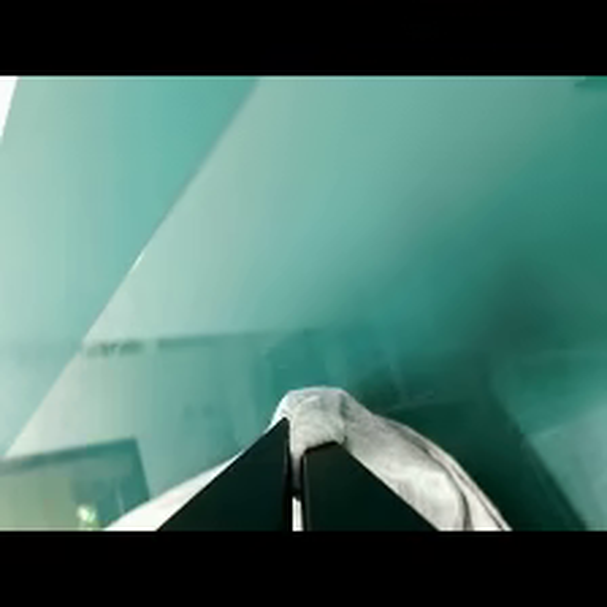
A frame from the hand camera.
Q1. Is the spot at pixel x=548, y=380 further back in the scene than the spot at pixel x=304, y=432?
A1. yes

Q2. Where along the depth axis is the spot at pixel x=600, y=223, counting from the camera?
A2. 16.8 cm

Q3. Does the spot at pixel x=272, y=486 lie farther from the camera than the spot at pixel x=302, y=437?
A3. no

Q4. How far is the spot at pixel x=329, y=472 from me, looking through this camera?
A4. 12.8 cm

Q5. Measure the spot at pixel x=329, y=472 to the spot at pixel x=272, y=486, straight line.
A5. 1.3 cm

